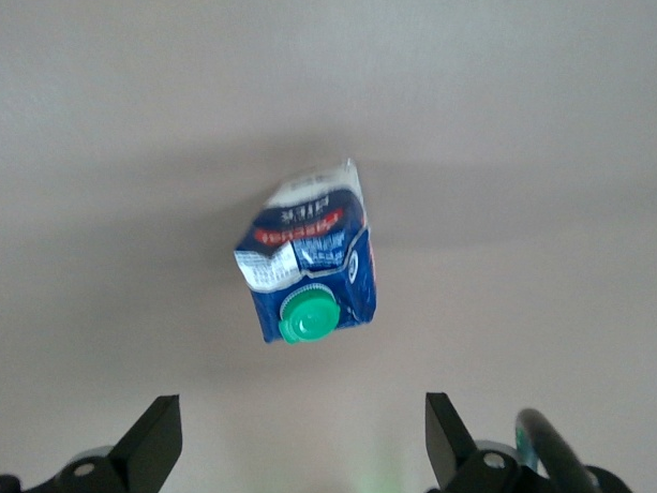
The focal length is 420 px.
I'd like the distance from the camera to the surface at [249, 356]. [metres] 0.477 metres.
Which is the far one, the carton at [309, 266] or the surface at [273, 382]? The surface at [273, 382].
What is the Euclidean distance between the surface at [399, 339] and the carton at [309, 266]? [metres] 0.278 metres.
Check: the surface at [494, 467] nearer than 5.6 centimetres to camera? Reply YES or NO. NO.
